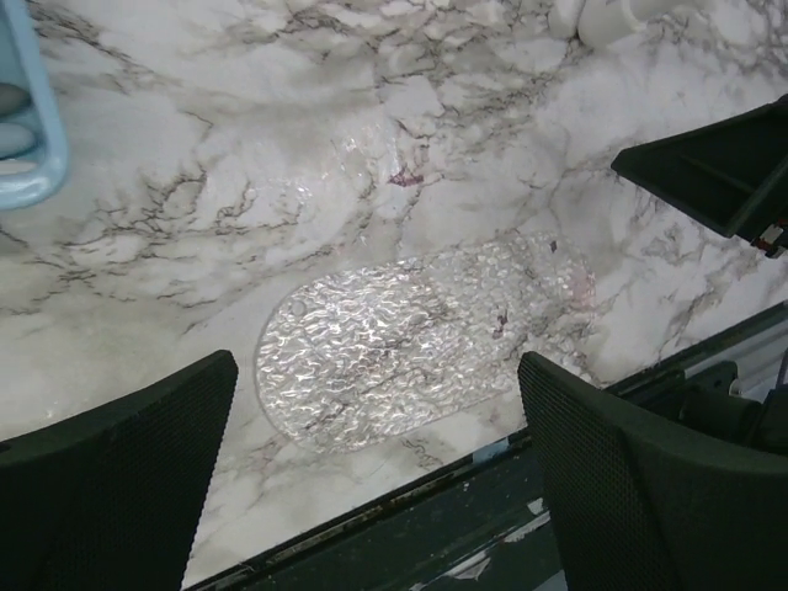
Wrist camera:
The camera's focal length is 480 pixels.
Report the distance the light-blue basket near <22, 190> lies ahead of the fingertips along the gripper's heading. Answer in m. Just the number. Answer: 0.047
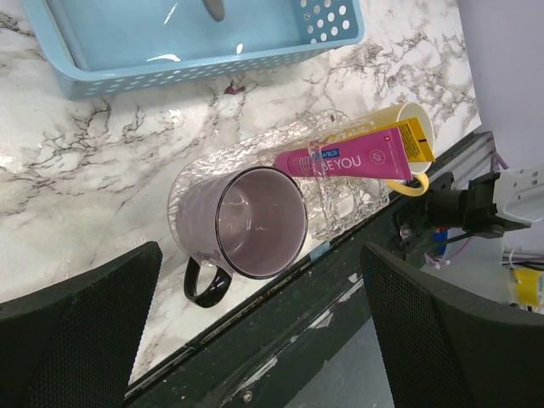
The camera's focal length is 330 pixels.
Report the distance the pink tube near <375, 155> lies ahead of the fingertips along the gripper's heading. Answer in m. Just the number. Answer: 0.130
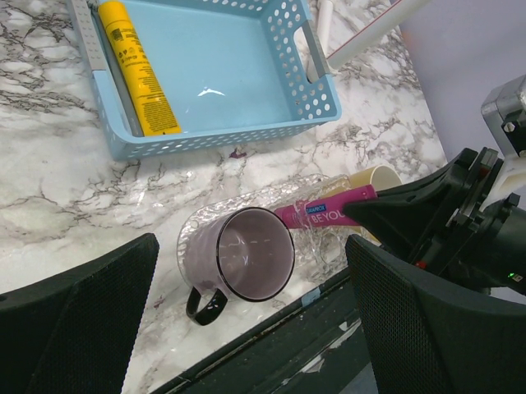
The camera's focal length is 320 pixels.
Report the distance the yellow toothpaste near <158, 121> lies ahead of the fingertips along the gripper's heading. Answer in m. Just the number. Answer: 0.215
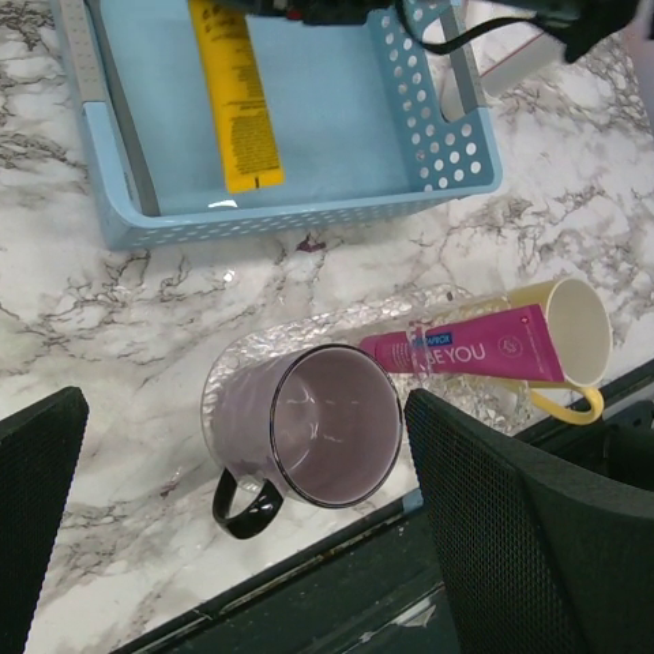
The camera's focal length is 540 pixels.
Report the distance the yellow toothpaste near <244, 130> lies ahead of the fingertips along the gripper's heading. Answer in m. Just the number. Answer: 0.199
